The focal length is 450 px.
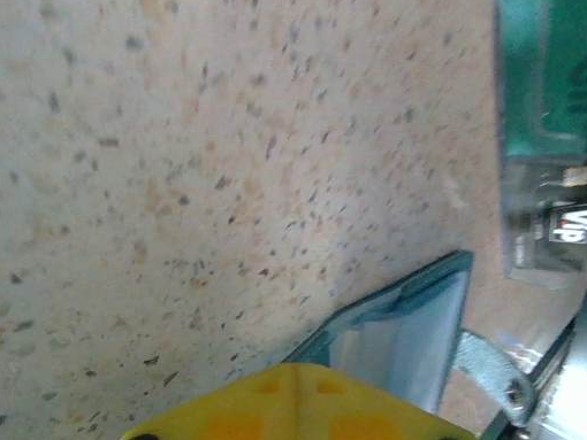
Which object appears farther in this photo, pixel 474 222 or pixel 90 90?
pixel 474 222

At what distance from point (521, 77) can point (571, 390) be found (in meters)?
0.690

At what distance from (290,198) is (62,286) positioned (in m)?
0.051

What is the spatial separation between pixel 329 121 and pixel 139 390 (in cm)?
7.1

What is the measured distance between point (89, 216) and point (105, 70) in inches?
0.87

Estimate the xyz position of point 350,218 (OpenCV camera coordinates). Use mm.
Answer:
(16, 0, 124)

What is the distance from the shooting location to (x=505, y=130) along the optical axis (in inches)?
7.15

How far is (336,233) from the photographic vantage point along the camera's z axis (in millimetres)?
121

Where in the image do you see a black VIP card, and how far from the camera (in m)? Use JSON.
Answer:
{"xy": [579, 218], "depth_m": 0.205}

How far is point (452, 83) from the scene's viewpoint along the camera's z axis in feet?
0.470

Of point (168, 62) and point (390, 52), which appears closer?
point (168, 62)

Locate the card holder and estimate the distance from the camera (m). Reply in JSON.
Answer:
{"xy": [412, 333], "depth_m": 0.167}

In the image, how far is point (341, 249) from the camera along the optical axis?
0.125 meters

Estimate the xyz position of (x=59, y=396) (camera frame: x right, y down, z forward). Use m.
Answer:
(-0.040, 0.030, 0.075)

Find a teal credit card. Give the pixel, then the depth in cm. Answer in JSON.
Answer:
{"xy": [579, 52], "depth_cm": 14.9}

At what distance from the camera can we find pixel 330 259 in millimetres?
122

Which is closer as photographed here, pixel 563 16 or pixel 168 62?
pixel 168 62

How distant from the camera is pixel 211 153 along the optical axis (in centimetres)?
8.3

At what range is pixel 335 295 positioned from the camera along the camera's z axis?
0.130 m

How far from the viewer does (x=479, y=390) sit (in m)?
0.309
